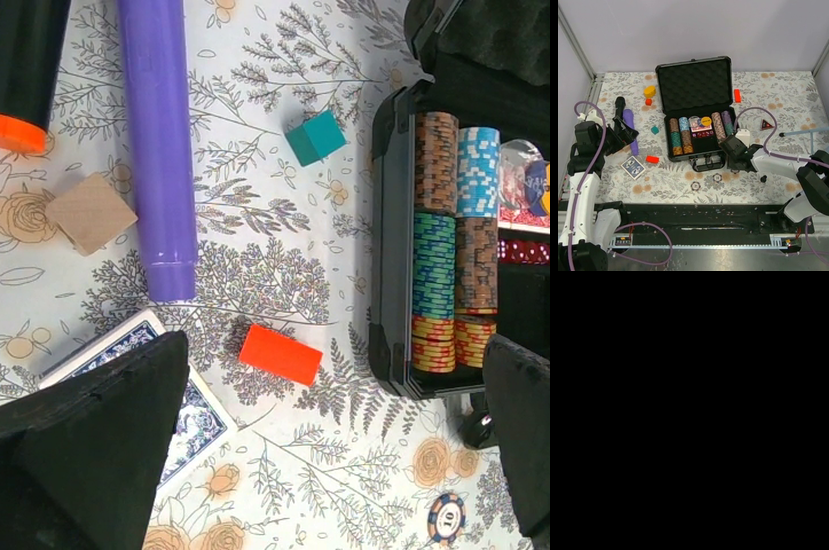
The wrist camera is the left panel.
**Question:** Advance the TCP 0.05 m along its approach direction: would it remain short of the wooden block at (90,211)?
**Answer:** yep

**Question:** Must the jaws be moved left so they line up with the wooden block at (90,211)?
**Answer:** yep

